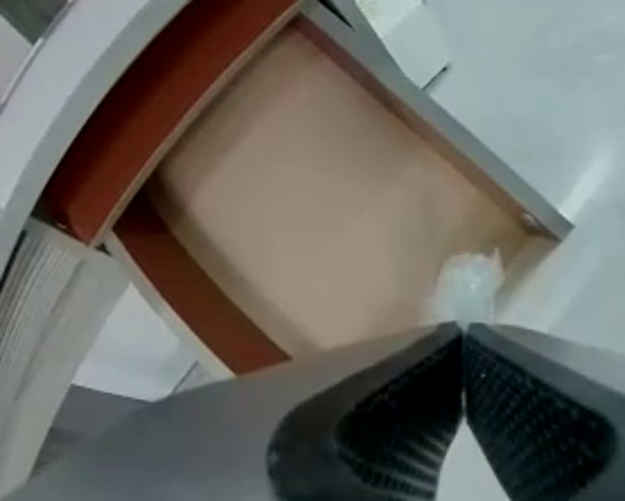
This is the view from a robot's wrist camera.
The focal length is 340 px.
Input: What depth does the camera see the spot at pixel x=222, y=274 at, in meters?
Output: 0.270 meters
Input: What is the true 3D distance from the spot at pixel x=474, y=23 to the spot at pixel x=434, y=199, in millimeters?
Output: 1181 millimeters
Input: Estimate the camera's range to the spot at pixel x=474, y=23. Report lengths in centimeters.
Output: 95.8 centimeters
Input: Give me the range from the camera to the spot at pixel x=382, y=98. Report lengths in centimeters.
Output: 20.4 centimeters
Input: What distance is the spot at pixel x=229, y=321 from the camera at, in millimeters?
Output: 248 millimeters
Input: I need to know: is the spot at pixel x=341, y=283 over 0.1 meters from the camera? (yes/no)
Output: yes
